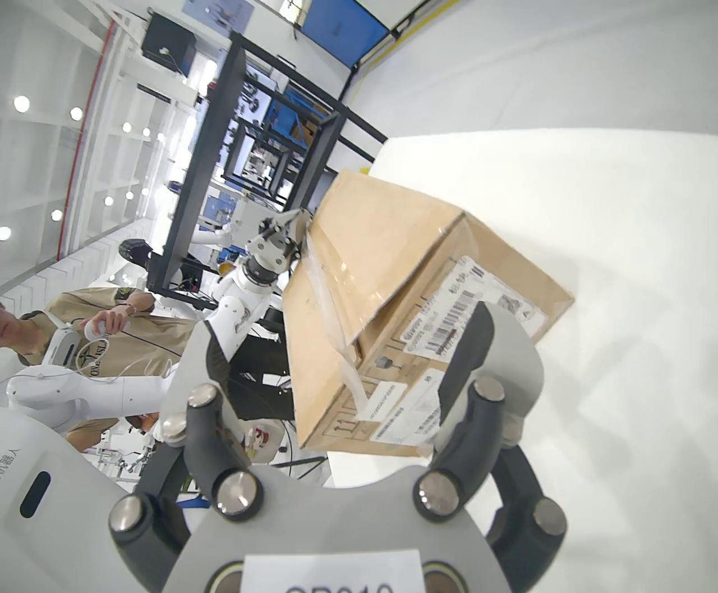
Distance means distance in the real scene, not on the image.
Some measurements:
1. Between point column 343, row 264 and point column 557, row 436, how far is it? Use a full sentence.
The distance separating point column 557, row 436 and point column 343, row 264 is roughly 9.3 in.
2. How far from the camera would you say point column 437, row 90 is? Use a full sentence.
The depth at point column 437, row 90 is 69.6 in.
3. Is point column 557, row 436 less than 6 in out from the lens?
no
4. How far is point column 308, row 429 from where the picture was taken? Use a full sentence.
Point column 308, row 429 sits 9.2 in from the camera.
